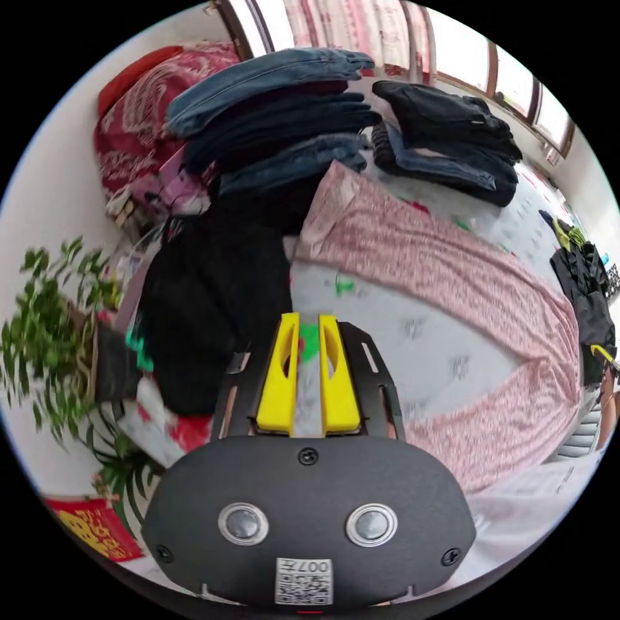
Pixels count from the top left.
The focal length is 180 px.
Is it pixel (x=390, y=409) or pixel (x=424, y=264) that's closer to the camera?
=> The nearer one is pixel (x=390, y=409).
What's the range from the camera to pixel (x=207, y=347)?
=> About 20.1 centimeters from the camera.
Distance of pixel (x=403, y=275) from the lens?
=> It's roughly 31.0 centimeters from the lens.
